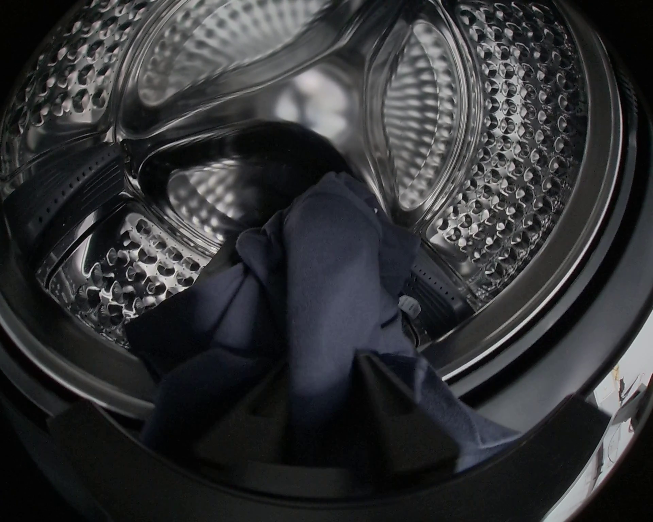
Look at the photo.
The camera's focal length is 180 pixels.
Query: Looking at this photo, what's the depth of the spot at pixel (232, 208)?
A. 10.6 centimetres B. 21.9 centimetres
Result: B. 21.9 centimetres
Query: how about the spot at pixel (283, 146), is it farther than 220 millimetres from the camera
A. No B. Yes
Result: A. No
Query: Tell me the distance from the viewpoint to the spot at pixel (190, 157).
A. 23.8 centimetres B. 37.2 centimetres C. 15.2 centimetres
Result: C. 15.2 centimetres
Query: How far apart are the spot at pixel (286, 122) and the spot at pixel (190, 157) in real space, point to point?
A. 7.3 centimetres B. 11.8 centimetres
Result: B. 11.8 centimetres
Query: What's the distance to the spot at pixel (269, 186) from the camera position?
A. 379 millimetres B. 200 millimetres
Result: B. 200 millimetres
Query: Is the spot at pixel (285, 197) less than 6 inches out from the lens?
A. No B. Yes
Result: A. No
